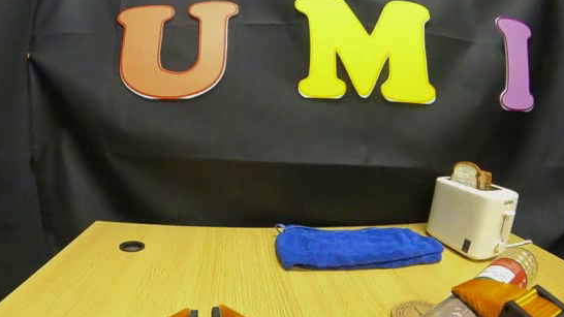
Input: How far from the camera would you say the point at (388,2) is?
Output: 73.0 cm.
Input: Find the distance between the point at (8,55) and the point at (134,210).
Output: 59.8 cm.
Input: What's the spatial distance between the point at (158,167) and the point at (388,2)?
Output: 75.1 cm.
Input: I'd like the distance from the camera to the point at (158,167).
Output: 74.6 cm.
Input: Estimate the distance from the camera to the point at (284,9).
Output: 74.3 cm.
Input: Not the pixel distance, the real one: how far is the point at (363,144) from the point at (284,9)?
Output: 41.1 cm.
